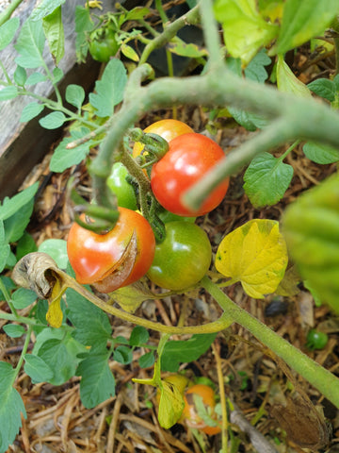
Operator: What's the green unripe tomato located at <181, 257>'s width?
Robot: 0.039 m
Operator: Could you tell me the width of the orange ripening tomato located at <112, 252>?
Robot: 0.042 m
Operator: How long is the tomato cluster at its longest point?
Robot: 0.089 m
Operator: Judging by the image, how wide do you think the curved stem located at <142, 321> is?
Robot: 0.004 m
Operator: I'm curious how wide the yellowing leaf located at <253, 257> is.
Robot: 0.041 m
